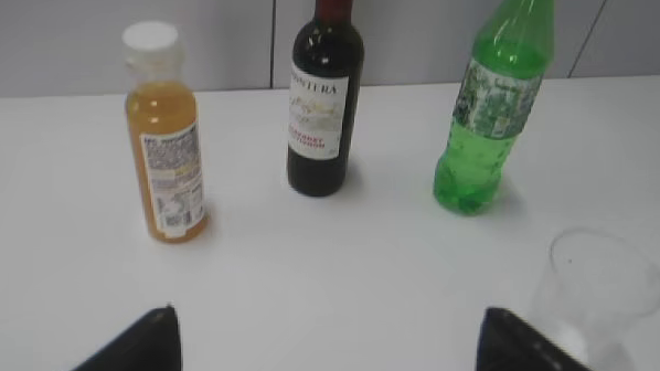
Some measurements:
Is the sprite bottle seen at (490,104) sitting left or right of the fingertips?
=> right
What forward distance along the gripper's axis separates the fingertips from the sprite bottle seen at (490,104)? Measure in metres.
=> 0.328 metres
